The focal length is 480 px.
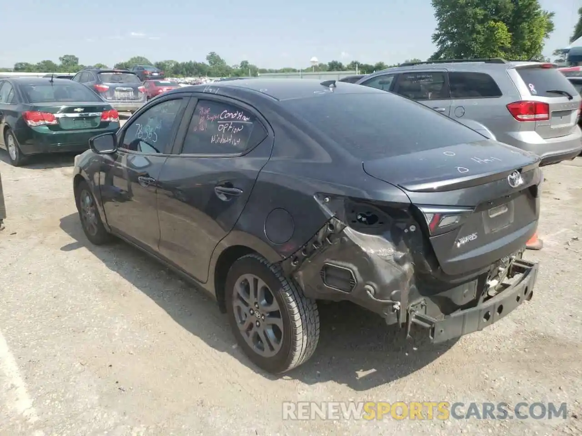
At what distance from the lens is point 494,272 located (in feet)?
9.20

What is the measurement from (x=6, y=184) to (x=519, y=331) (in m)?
7.76

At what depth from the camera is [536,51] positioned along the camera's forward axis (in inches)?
1505

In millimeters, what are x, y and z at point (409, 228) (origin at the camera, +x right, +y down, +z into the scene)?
(579, 52, 2355)

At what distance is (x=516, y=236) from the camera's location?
9.23 ft

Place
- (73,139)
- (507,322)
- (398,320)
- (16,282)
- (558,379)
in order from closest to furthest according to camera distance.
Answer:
(398,320) → (558,379) → (507,322) → (16,282) → (73,139)

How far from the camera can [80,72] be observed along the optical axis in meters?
17.0

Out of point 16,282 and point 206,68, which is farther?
point 206,68

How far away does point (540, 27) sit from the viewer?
124 ft

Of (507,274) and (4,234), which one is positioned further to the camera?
(4,234)

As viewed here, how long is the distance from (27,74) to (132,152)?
2427 cm

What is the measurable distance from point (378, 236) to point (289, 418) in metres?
1.12

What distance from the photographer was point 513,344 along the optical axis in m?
3.23

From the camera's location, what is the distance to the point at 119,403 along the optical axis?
9.00ft

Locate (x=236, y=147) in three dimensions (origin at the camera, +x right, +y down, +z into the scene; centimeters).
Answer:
(-35, -45, 310)

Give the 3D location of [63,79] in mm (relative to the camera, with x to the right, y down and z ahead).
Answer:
(-4709, -2880, 10023)

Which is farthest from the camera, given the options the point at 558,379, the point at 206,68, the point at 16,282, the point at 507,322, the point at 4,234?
the point at 206,68

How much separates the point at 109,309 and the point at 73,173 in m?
2.05

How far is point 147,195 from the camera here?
3758 mm

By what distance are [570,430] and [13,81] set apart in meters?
10.5

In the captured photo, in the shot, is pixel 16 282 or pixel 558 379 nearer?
pixel 558 379

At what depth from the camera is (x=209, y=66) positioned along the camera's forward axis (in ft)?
224

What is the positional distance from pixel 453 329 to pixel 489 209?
0.67 metres
